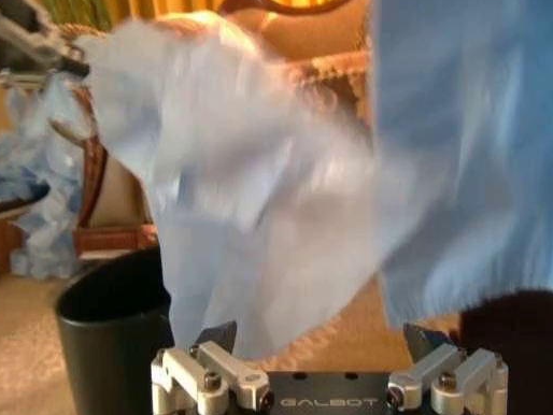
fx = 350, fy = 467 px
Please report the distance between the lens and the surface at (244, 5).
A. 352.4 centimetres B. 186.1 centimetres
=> B
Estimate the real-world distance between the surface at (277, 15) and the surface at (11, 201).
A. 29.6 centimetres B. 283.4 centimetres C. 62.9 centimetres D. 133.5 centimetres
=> D
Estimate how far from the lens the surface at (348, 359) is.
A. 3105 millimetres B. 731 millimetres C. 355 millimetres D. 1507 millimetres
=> B
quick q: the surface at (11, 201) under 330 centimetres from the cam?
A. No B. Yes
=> B
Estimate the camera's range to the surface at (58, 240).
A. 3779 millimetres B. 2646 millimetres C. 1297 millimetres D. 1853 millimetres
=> C
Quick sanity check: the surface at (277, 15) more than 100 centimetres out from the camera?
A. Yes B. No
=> A
